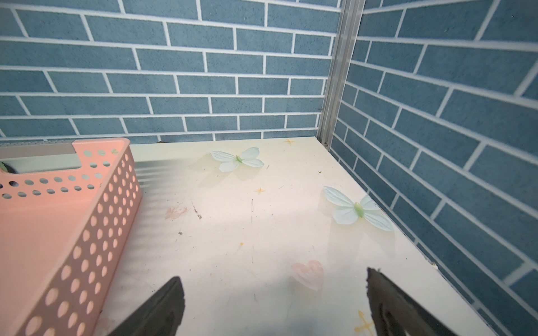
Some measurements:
fingertips to the pink perforated basket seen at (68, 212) (inches): 12.5
